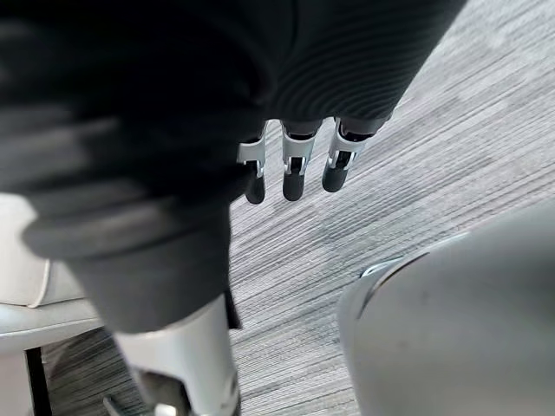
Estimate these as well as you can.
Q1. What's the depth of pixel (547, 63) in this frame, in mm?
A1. Around 450 mm.

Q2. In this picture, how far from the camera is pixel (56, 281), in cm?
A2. Around 49.7 cm.

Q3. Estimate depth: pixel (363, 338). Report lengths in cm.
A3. Around 13.7 cm.

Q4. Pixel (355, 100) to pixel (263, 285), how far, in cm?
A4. Around 57.4 cm.

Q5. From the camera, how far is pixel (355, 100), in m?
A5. Around 0.083 m.

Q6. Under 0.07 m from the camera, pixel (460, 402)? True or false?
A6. False.

